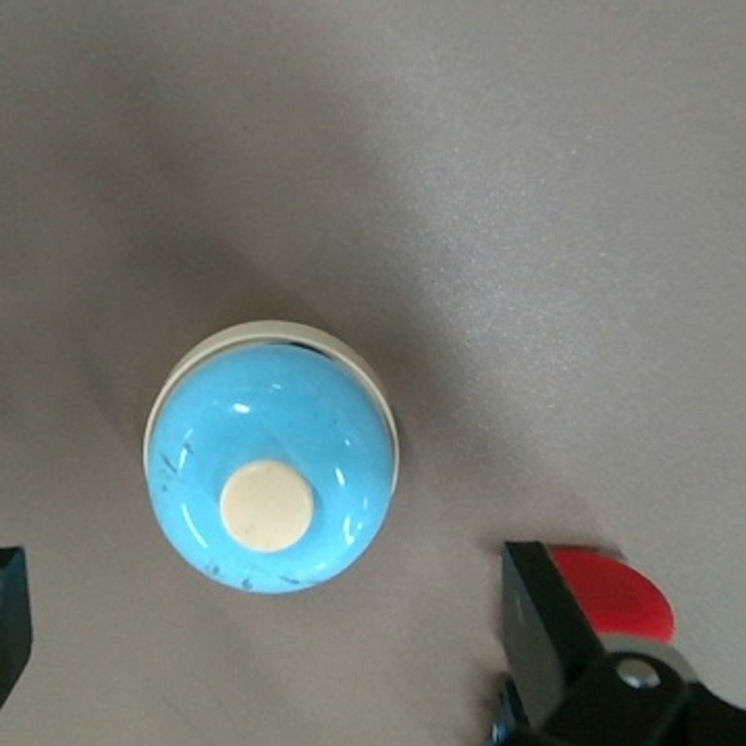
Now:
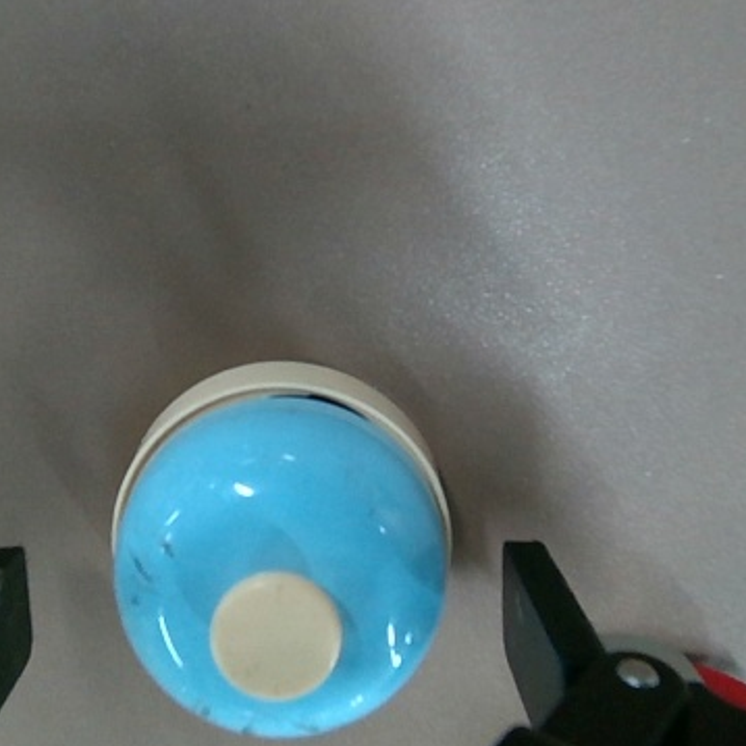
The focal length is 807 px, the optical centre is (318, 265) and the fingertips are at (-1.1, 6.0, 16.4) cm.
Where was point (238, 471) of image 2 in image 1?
[238, 396]
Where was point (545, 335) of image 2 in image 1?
[470, 299]
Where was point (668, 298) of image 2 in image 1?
[563, 271]
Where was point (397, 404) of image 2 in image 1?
[357, 350]
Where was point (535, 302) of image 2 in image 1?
[462, 274]
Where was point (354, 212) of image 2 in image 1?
[324, 207]
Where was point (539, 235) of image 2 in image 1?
[464, 224]
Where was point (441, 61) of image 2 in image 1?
[389, 93]
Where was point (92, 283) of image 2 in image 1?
[126, 259]
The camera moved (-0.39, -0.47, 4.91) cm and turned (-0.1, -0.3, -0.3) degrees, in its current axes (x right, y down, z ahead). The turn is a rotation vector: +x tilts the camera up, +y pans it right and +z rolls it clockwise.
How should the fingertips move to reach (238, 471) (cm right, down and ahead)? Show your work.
Same point in image 1: (238, 396)
Lens distortion: small
Corrected for the turn = (238, 396) rotated by (0.1, 0.3, 0.3) degrees = (242, 394)
Parallax in y = 394 - 471 = -77 px
Pixels from centre = 394 - 265 = 129 px
Depth = (focal length · move down - pixels from centre · move ahead) / parallax = (807 · (-0.47) - 129 · 4.91) / (-77) = (-379.29 - 633.39) / (-77) = -1012.68 / (-77) = 13.2 cm
Right of the camera = (x - centre x) · depth / focal length = (238 - 318) · 13.2 / 807 = -1.3 cm
Down from the camera = (y - centre y) · depth / focal length = (471 - 265) · 13.2 / 807 = 3.4 cm
Offset = (right, down, depth) - fingertips = (-1.3, 3.4, 13.2) - (-1.1, 6.0, 16.4) = (-0.2, -2.6, -3.2) cm
Between the fingers? no
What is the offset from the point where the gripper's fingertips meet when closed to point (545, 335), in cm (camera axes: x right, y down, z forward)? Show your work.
Same point in image 1: (470, 299)
Lens distortion: small
Corrected for the turn = (470, 299) rotated by (0.1, 0.3, 0.3) degrees = (474, 298)
Parallax in x = 474 - 545 = -71 px
Pixels from centre = 474 - 318 = 156 px
Depth = (focal length · move right - pixels from centre · move ahead) / parallax = (807 · (-0.39) - 156 · 4.91) / (-71) = (-314.73 - 765.96) / (-71) = -1080.69 / (-71) = 15.2 cm
Right of the camera = (x - centre x) · depth / focal length = (545 - 318) · 15.2 / 807 = 4.3 cm
Down from the camera = (y - centre y) · depth / focal length = (335 - 265) · 15.2 / 807 = 1.3 cm
Offset = (right, down, depth) - fingertips = (4.3, 1.3, 15.2) - (-1.1, 6.0, 16.4) = (5.4, -4.7, -1.2) cm
Between the fingers? no
